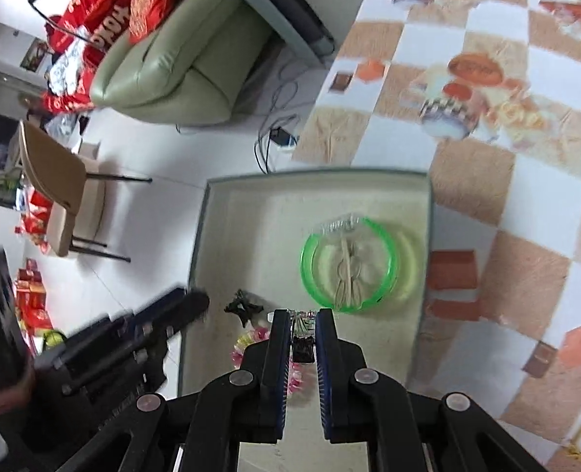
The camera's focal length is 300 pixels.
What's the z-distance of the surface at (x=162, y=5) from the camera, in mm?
833mm.
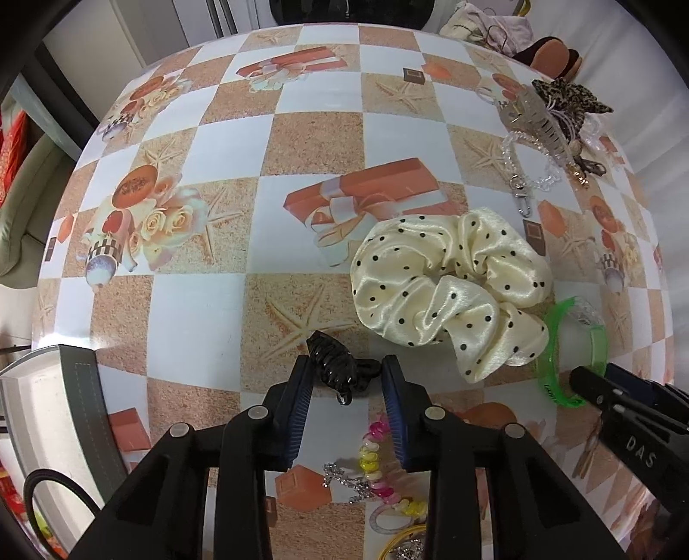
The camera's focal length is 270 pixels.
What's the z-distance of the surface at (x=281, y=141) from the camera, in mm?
158mm.
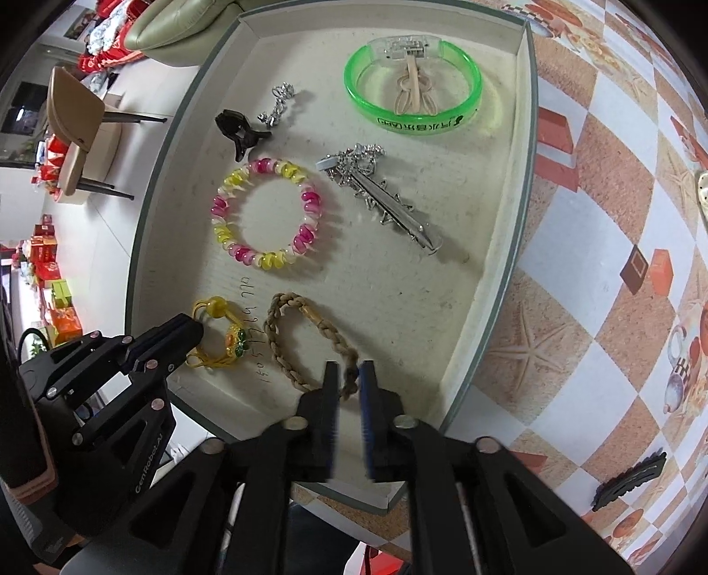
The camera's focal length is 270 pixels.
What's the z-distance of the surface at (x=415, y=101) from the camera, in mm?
116mm.
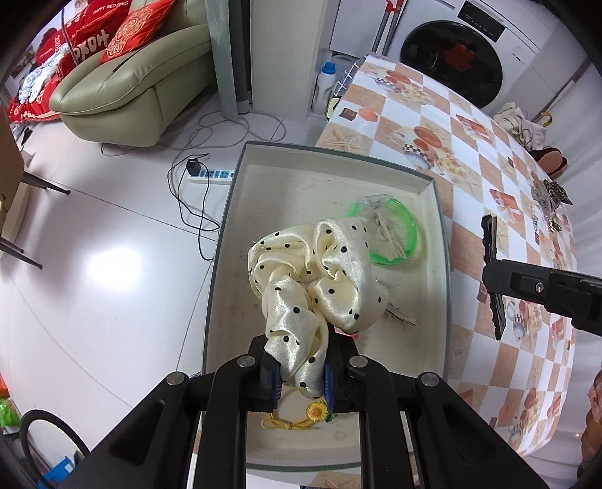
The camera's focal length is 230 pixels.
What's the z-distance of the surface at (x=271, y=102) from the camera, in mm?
900mm.
